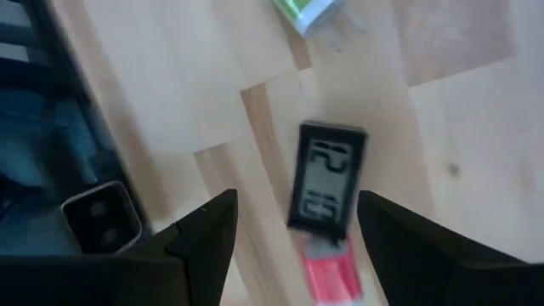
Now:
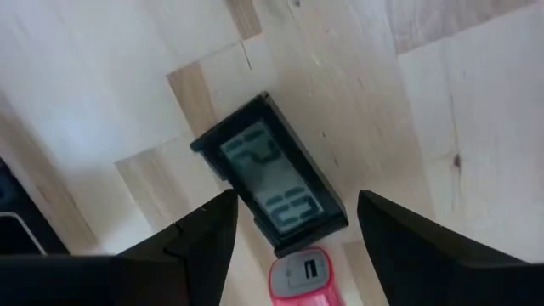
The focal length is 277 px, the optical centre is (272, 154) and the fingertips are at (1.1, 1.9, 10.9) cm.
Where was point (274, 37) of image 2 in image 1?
[320, 70]
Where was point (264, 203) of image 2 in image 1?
[306, 191]
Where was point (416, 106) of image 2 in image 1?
[422, 125]
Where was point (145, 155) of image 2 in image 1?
[217, 148]
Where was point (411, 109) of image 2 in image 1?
[418, 127]
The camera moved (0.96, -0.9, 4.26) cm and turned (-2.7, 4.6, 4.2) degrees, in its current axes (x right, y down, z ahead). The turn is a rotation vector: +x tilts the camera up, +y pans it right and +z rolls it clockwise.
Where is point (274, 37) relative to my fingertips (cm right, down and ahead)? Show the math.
Same point in image 1: (320, 70)
Lens distortion: small
With the camera's turn undone = (320, 70) rotated by (2.7, -4.6, -4.2) degrees = (291, 54)
Disparity in x = 291 − 274 = 17 px
Pixels from centre = 291 − 272 = 19 px
Depth = (focal length × move right − pixels from centre × move ahead) / disparity = (277 × 0.96 − 19 × 4.26) / 17 = (265.92 − 80.94) / 17 = 184.98 / 17 = 10.9 cm
Right of the camera = (x − centre x) × depth / focal length = (274 − 272) × 10.9 / 277 = 0.1 cm
Down from the camera = (y − centre y) × depth / focal length = (37 − 154) × 10.9 / 277 = -4.6 cm
From the fingertips = (right, down, depth) − fingertips = (0.1, -4.6, 10.9) − (1.1, 1.9, 10.9) = (-1.0, -6.5, 0.0) cm
Would closing now pinch that exact spot? no
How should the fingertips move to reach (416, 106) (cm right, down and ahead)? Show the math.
Same point in image 1: (422, 125)
Lens distortion: small
With the camera's turn undone = (422, 125) rotated by (2.7, -4.6, -4.2) degrees = (392, 103)
Disparity in x = 392 − 416 = -24 px
Pixels from centre = 392 − 272 = 120 px
Depth = (focal length × move right − pixels from centre × move ahead) / disparity = (277 × 0.96 − 120 × 4.26) / (-24) = (265.92 − 511.2) / (-24) = -245.28 / (-24) = 10.2 cm
Right of the camera = (x − centre x) × depth / focal length = (416 − 272) × 10.2 / 277 = 5.3 cm
Down from the camera = (y − centre y) × depth / focal length = (106 − 154) × 10.2 / 277 = -1.8 cm
From the fingertips = (right, down, depth) − fingertips = (5.3, -1.8, 10.2) − (1.1, 1.9, 10.9) = (4.2, -3.7, -0.7) cm
Would closing now pinch that exact spot? no
